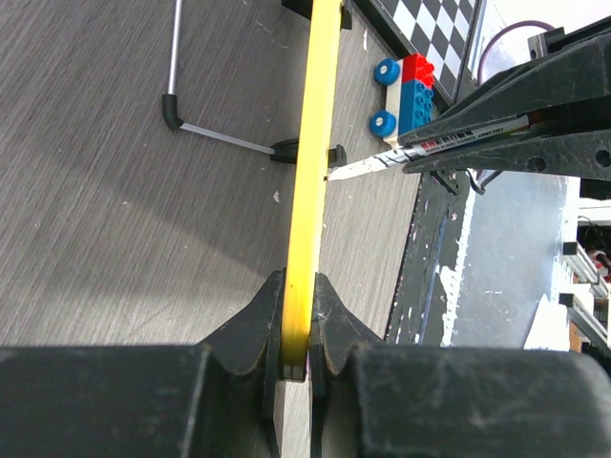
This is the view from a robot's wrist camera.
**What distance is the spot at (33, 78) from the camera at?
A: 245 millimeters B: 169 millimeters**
A

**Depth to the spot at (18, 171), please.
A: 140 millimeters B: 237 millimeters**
B

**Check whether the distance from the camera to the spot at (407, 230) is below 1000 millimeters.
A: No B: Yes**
B

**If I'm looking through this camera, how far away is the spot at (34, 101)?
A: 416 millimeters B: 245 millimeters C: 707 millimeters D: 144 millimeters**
B

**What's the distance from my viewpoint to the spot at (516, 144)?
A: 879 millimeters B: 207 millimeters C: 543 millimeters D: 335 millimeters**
B

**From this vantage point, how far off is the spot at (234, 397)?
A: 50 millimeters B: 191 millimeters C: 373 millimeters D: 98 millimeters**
A

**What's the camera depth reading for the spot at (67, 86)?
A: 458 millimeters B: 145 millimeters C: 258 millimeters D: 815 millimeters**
C

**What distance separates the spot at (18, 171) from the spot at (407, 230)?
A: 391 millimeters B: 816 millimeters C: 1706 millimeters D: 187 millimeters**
A

